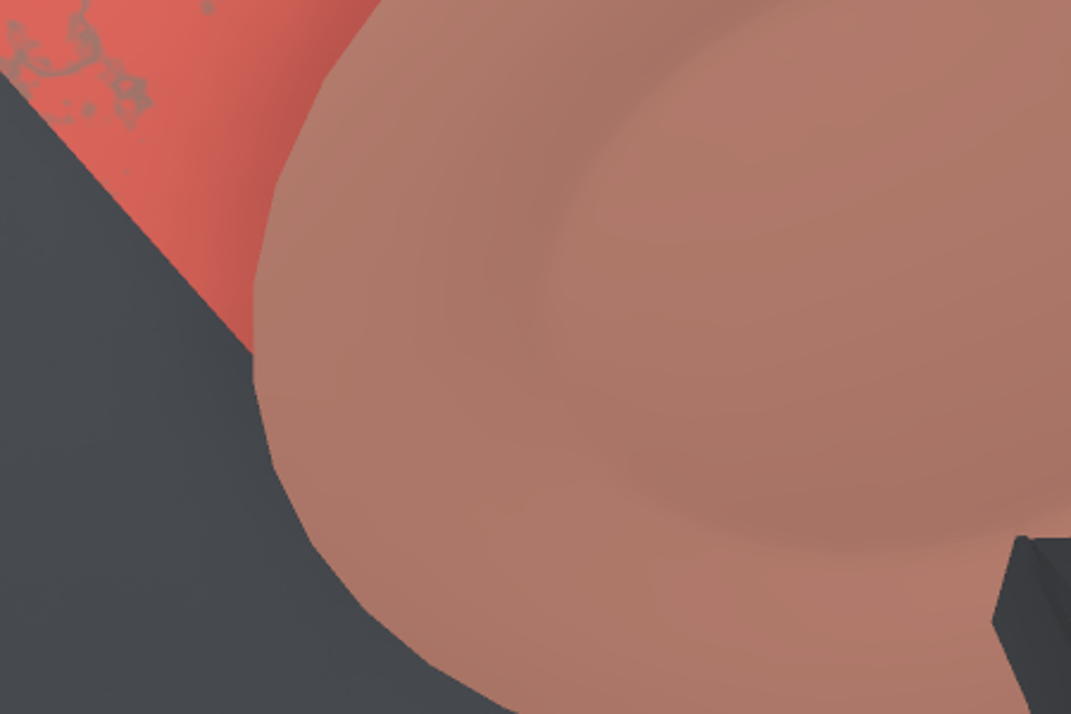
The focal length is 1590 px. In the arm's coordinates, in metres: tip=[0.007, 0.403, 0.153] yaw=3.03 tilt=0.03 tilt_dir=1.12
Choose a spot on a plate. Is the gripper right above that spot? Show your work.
Plate: at (879, 201)
Spot straight below the gripper: (414, 60)
Gap right in the picture ≈ 0.071 m
Gap up in the picture ≈ -0.033 m
Picture right, in the arm's axes = (cos(yaw), sin(yaw)) = (cos(3.03), sin(3.03)) = (-0.994, 0.111)
Picture up, in the arm's axes = (-sin(yaw), cos(yaw)) = (-0.111, -0.994)
Move = gap right × picture right + gap up × picture up = 0.071 × (-0.994, 0.111) + (-0.033) × (-0.111, -0.994) = (-0.067, 0.041) m
New position = tip + move = (0.007, 0.403) + (-0.067, 0.041) = (-0.060, 0.444) m
Distance to move = √((-0.067)² + 0.041²) = 0.079 m
Lined up (within 0.02 m)? 0.079 ≥ 0.02, so no
